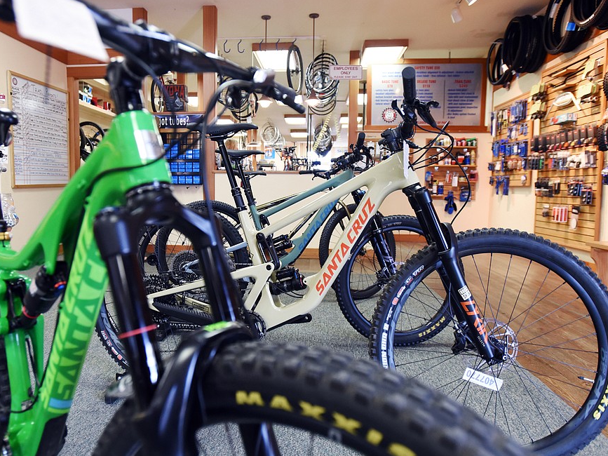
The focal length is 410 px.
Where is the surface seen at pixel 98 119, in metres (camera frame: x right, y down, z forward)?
(-3.22, -1.70, 6.07)

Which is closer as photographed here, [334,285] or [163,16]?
[334,285]

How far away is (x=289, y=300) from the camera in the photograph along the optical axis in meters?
2.63

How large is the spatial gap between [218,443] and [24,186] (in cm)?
370

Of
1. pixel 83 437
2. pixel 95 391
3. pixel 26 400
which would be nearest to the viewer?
pixel 26 400

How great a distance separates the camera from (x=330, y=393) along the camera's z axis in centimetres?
39

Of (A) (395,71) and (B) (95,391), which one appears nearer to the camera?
(B) (95,391)

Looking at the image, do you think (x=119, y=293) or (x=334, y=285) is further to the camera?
(x=334, y=285)

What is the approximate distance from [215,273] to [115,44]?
12.3 inches

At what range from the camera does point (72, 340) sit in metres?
0.61

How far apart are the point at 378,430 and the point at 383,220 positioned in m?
1.81

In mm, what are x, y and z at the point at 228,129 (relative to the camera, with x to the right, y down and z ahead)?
(-322, -417, 1694)

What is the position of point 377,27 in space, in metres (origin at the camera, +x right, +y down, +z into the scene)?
(0.89, -2.48, 5.10)

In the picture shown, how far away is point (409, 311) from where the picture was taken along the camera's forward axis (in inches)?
102

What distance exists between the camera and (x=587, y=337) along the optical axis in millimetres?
2223

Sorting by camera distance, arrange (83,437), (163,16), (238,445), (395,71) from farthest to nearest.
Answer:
(395,71) > (163,16) > (83,437) > (238,445)

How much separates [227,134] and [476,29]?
474 centimetres

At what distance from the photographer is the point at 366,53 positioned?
5.72 meters

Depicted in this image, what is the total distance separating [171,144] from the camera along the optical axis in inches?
23.0

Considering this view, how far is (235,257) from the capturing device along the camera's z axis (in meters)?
2.15

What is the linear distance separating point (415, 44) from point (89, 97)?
14.7 feet

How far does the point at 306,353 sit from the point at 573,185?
467cm

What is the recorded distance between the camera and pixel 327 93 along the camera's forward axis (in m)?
5.57
